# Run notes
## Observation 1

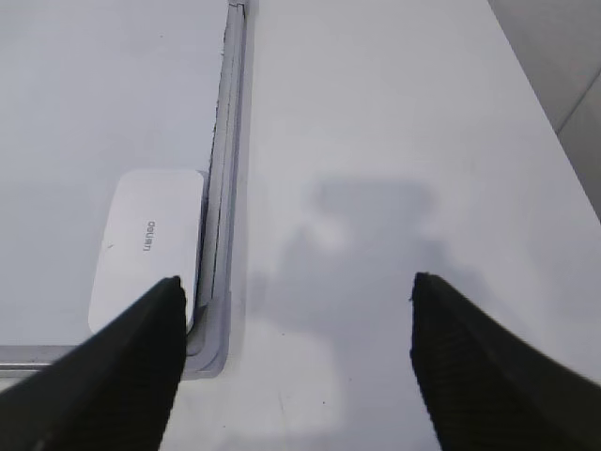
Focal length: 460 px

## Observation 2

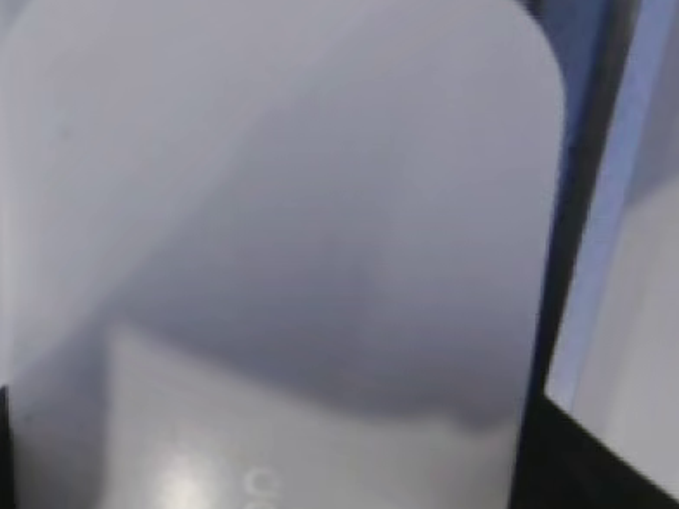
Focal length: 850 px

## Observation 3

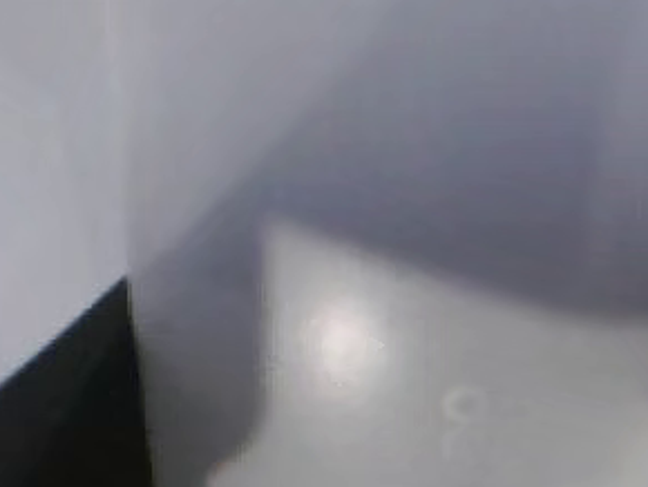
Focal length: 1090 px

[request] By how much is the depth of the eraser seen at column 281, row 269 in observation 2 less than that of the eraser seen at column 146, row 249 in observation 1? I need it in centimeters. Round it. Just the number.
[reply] 21
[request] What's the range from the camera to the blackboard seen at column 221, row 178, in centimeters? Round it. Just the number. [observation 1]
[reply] 38
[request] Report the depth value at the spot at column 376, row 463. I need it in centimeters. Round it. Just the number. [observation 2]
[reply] 11
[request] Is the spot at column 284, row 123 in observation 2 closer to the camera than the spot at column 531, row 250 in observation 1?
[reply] Yes.
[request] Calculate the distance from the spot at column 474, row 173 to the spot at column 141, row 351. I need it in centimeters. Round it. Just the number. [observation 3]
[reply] 3
